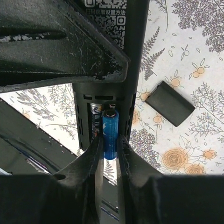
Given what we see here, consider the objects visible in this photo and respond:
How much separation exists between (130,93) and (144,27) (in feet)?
0.127

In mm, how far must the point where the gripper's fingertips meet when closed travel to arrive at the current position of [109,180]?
233

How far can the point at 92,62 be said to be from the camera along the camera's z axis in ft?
0.319

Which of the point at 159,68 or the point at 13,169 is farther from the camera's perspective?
the point at 13,169

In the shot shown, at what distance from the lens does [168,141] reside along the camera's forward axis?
320 mm

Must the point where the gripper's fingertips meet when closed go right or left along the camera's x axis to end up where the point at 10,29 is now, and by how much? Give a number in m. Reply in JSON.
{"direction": "left", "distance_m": 0.041}

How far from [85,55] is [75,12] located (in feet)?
0.061

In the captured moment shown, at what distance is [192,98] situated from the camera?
0.958 feet

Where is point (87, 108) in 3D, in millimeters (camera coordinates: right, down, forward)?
(-16, -3, 129)

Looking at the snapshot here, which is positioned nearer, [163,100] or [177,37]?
[177,37]

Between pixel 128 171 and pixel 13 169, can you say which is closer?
pixel 128 171

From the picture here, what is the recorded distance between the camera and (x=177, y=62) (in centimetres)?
27.6

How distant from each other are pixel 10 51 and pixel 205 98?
26.9cm

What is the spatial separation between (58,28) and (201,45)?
0.763ft

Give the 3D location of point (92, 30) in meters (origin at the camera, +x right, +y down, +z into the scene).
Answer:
(-0.008, -0.035, 0.088)

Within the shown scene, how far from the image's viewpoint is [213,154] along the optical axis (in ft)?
1.056

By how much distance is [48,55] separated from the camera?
0.308 ft

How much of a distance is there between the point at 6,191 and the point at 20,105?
317mm

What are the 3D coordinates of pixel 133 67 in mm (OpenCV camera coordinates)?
(12, -24, 110)

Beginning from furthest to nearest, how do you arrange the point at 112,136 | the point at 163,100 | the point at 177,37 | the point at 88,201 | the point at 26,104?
the point at 26,104
the point at 163,100
the point at 177,37
the point at 112,136
the point at 88,201

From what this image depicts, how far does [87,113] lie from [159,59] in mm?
181

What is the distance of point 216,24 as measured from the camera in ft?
0.836

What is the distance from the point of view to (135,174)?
0.250ft

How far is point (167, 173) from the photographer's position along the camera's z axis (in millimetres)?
343

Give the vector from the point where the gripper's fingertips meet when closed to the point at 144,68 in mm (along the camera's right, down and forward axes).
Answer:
(46, -81, 134)

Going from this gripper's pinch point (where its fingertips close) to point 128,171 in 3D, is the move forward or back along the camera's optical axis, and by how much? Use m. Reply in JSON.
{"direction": "back", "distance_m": 0.068}

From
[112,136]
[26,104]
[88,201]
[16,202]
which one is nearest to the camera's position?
[16,202]
